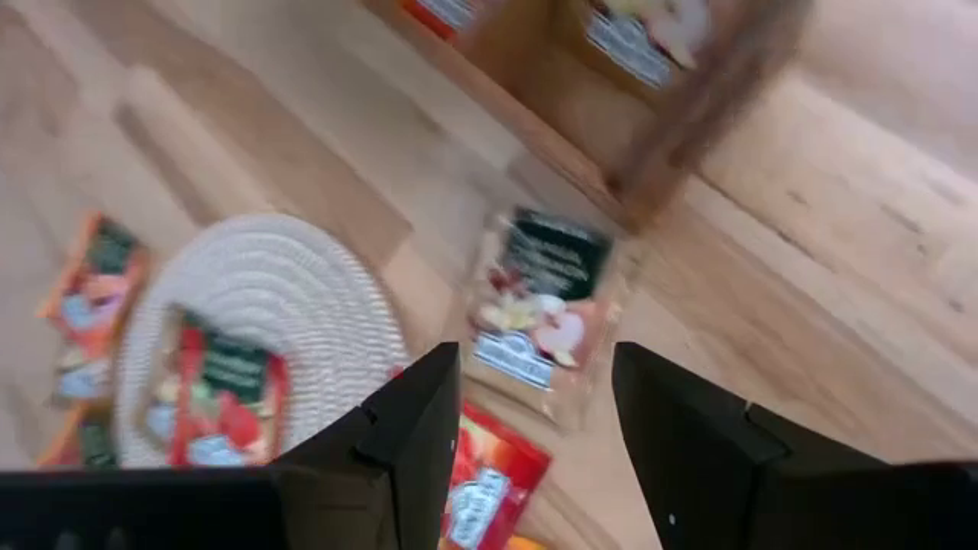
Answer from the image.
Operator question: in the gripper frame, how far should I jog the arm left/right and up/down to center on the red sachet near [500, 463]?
left: 1.0 centimeters, down: 8.5 centimeters
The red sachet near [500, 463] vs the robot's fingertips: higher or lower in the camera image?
lower
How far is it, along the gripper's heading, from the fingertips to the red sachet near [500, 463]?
6.3 centimeters
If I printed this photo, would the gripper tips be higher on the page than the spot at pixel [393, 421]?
yes
